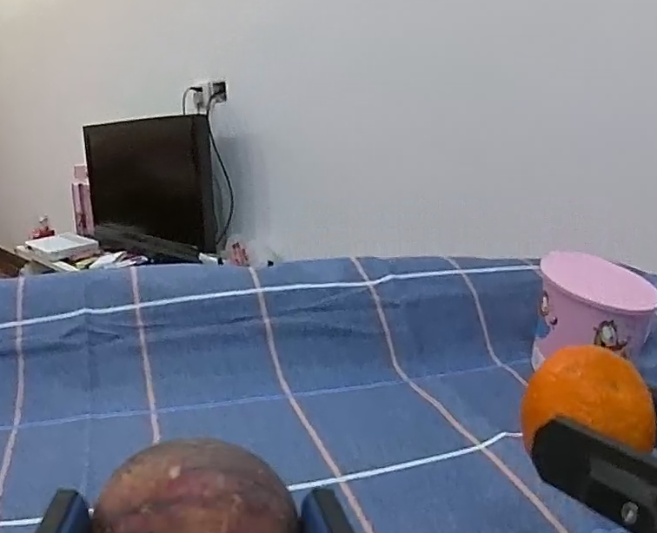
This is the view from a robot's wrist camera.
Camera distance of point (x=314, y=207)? 150.0cm
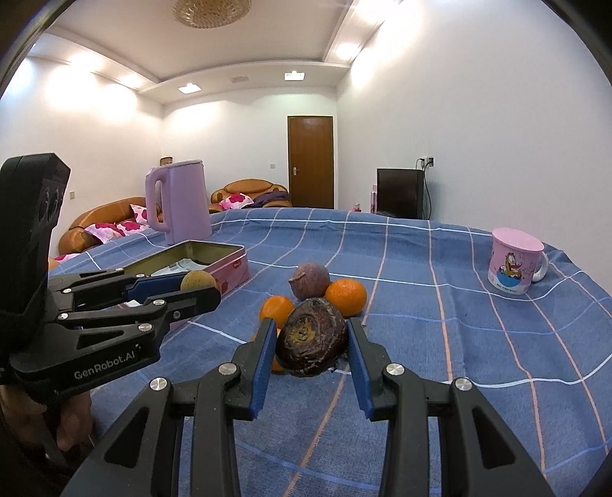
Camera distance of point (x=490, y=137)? 83.5cm
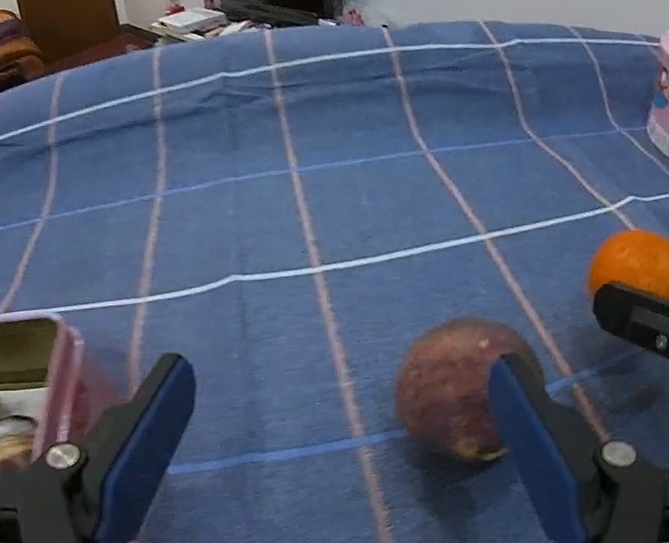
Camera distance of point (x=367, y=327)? 20.0cm
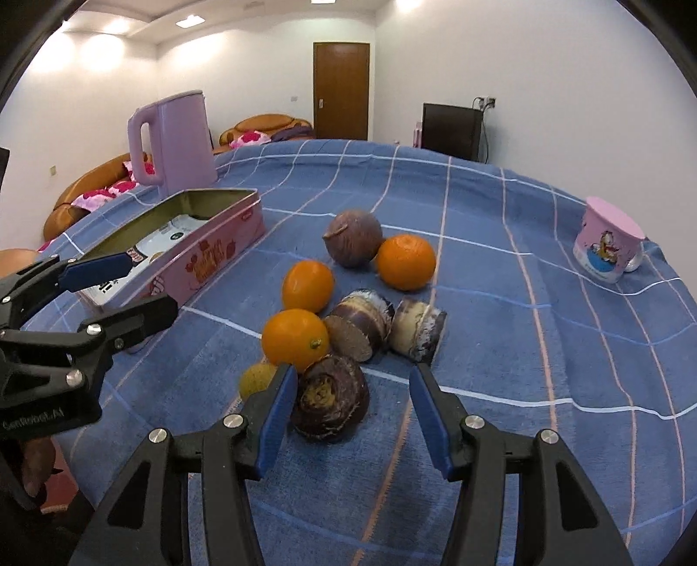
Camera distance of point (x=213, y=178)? 46.5cm
